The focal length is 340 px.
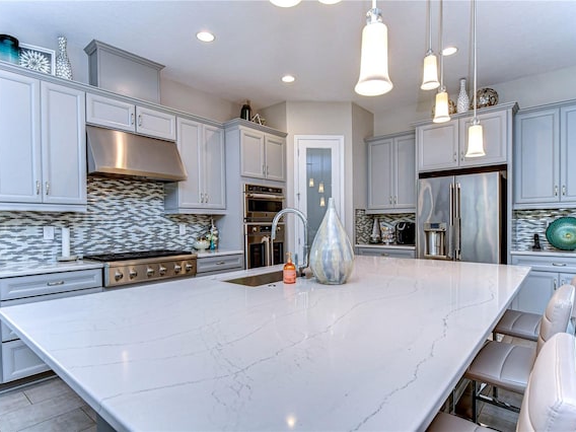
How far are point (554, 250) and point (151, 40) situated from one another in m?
4.37

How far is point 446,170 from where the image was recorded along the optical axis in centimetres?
394

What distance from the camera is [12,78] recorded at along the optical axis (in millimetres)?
2468

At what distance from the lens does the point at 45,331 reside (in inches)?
40.7

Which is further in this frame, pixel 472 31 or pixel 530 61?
pixel 530 61

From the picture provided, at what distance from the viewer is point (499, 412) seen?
199cm

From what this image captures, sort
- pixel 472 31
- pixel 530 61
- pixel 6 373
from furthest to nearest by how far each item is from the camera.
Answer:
pixel 530 61, pixel 472 31, pixel 6 373

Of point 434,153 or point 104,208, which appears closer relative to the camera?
point 104,208

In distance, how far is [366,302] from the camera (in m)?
1.32

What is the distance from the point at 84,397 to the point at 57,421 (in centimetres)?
188

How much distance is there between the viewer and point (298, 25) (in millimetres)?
2778

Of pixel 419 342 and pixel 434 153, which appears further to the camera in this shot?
pixel 434 153

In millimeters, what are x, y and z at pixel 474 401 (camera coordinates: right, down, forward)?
(1032, 1025, 1844)

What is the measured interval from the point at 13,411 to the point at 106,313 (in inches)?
65.3

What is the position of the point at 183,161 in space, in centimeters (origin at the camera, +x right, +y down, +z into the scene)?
(-110, -57, 355)

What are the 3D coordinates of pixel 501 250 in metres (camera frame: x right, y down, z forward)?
(2.20, 0.36, 3.43)

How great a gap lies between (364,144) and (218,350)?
171 inches

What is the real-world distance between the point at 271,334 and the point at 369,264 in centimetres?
159

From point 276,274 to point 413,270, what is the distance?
873 millimetres

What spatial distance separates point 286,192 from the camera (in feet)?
14.5

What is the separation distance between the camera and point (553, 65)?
3.45 metres

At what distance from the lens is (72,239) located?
9.83ft

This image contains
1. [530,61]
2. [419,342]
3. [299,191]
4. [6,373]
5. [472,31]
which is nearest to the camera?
[419,342]
